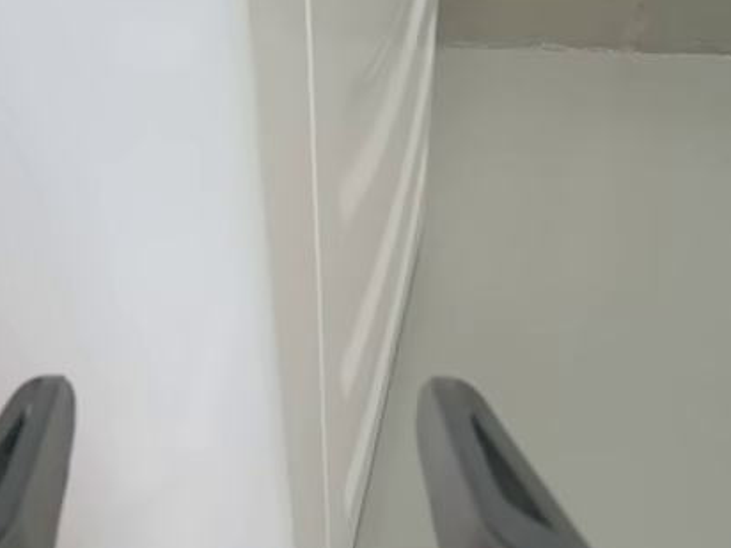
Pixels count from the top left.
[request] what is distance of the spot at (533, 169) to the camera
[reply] 768 mm
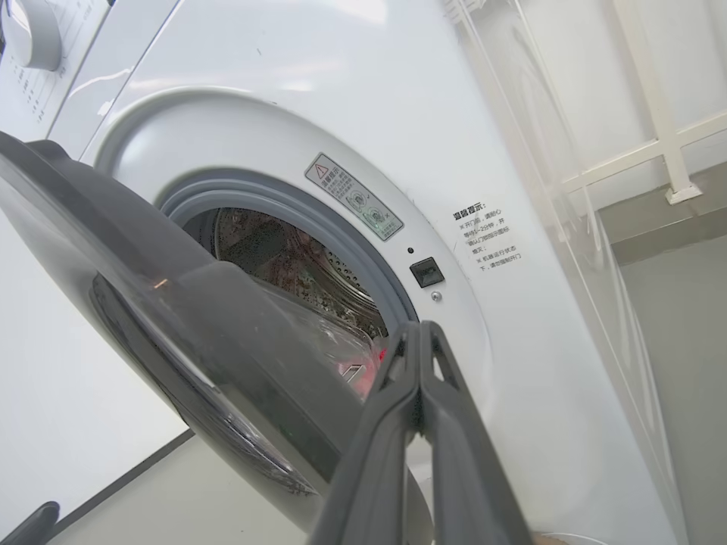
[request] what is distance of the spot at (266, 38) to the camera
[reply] 225 mm
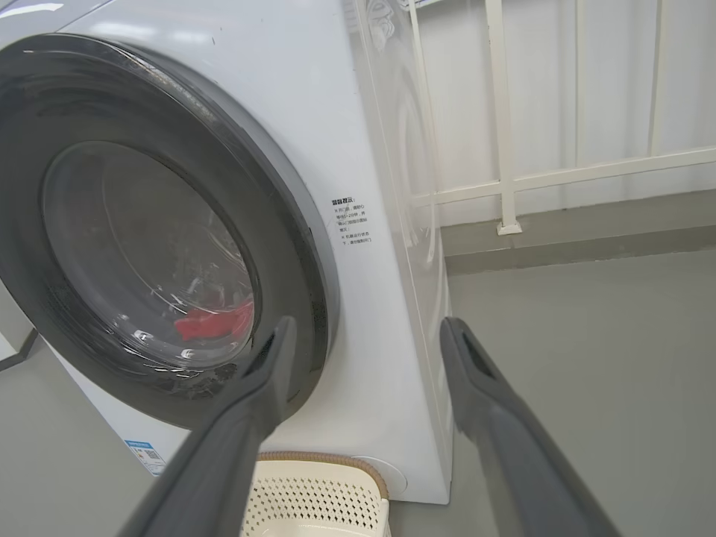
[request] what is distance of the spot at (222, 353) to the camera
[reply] 496 mm
